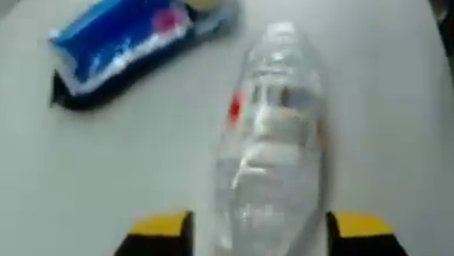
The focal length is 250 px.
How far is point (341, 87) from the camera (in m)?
0.203
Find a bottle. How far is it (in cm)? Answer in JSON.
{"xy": [271, 144], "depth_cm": 11.6}
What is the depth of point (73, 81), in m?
0.186
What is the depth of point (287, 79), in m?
0.136
